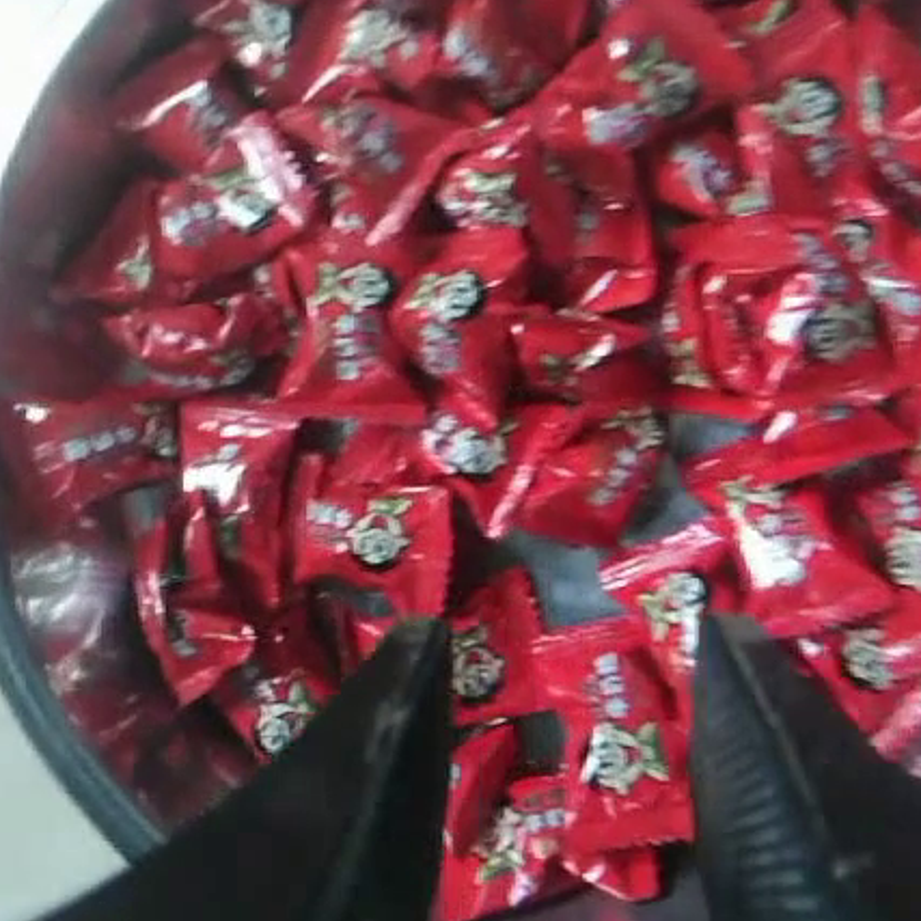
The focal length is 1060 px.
The approach depth from the fingertips to the bowl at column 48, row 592 is about 0.094 m.
Compared with the fingertips, the bowl sits off to the side by 0.108 m left.
